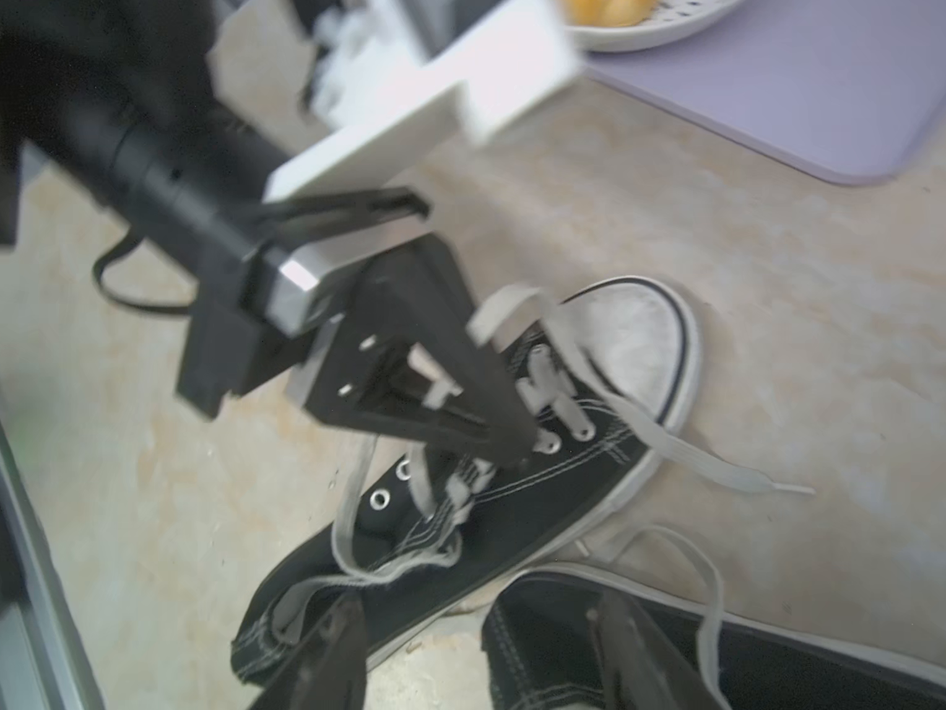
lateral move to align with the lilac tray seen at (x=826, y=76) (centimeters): 20.5 to the right
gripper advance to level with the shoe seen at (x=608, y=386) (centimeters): 10.9
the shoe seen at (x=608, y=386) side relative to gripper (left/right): right
